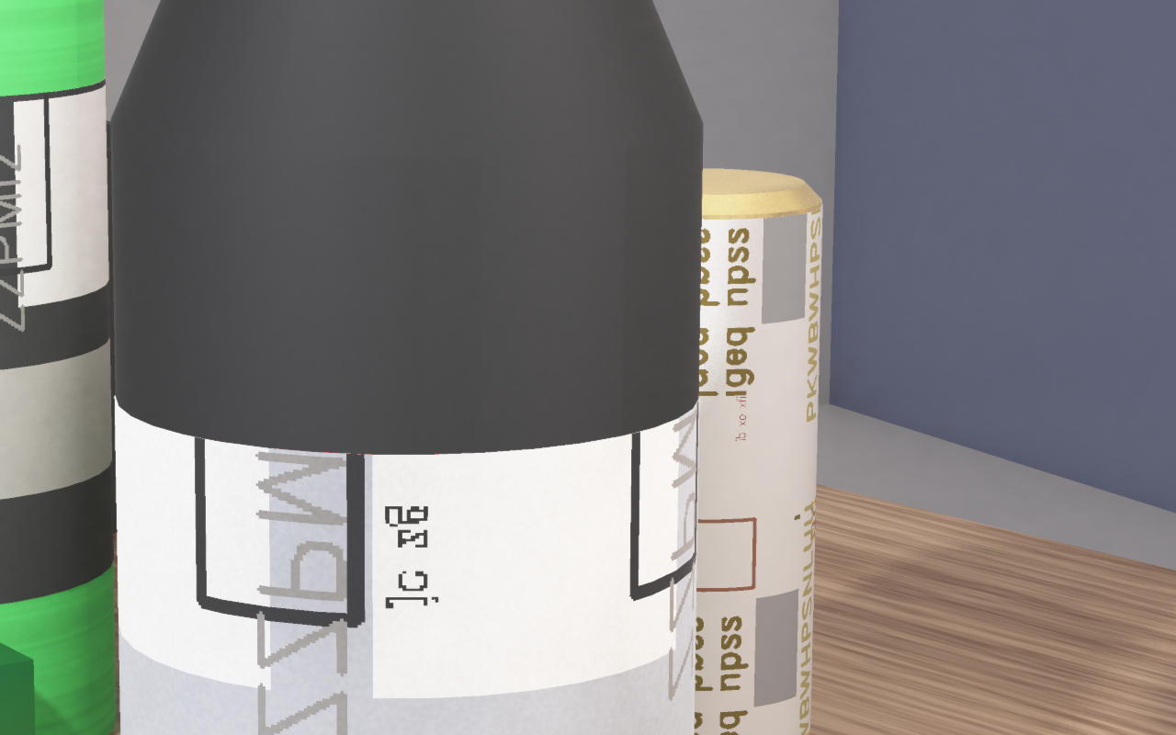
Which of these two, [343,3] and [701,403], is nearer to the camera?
[343,3]

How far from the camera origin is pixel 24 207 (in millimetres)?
737

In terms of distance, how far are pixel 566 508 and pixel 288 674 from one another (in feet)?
0.130

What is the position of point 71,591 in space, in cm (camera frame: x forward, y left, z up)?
(76.3, 11.9, -5.2)

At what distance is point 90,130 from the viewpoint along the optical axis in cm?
75.4

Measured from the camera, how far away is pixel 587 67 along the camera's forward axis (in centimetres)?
40.0

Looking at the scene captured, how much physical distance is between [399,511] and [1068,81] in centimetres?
409.3

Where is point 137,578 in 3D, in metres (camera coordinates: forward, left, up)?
(0.419, 0.057, -0.027)

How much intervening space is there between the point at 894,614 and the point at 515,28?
524mm

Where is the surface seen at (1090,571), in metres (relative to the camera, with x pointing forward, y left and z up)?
(0.950, -0.144, -0.058)

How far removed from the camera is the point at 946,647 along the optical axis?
2.851 feet

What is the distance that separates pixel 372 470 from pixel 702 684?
36.7cm

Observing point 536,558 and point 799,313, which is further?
point 799,313

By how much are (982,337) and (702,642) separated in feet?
12.843

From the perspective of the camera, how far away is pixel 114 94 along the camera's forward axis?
431.8 centimetres

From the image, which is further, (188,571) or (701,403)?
(701,403)

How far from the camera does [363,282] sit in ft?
1.287

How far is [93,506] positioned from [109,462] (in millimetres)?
15

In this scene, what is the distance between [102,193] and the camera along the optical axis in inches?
30.10

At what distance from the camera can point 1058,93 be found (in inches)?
174.63

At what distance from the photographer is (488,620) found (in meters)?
0.402
